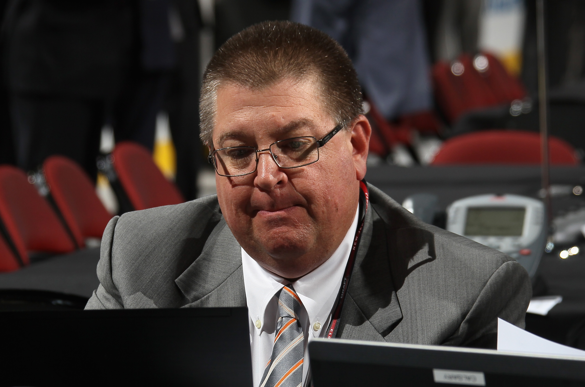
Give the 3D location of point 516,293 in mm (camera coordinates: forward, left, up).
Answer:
(2338, -414, -185)

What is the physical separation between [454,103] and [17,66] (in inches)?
266

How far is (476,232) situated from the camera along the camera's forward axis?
347cm

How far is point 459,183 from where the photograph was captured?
446cm

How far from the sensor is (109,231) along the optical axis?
2730mm

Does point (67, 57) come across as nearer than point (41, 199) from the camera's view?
No

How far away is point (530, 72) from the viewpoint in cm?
1627

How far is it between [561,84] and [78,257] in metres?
11.3

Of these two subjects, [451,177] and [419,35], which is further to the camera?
[419,35]

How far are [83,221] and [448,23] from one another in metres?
14.5

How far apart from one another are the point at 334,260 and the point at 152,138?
600 cm

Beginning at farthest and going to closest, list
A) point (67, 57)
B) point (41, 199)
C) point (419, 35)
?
point (419, 35) → point (67, 57) → point (41, 199)

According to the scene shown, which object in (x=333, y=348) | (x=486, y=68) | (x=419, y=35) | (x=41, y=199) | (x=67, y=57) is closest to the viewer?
(x=333, y=348)

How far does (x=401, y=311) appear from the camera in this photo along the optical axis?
233cm

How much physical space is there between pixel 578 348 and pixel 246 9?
8638 mm

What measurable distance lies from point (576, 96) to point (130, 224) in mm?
5711

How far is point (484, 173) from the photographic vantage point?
4.54 m

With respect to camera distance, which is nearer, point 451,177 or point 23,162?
point 451,177

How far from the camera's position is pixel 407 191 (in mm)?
4332

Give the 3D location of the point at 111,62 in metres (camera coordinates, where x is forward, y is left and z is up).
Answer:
(7.52, 1.08, 0.78)

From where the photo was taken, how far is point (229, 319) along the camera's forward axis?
5.45 feet

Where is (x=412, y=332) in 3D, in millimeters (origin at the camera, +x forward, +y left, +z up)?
(2279, -216, -251)

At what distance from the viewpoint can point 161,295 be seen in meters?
2.53
